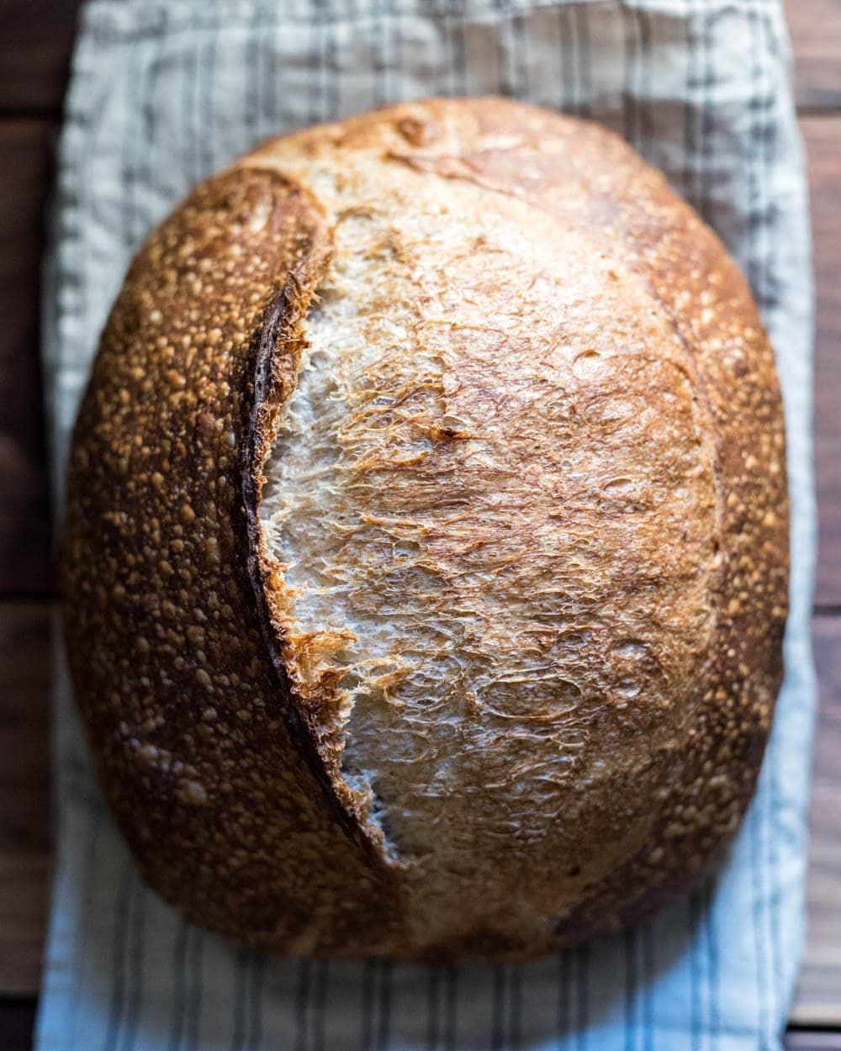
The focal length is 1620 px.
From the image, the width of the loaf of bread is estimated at 20.7 cm.
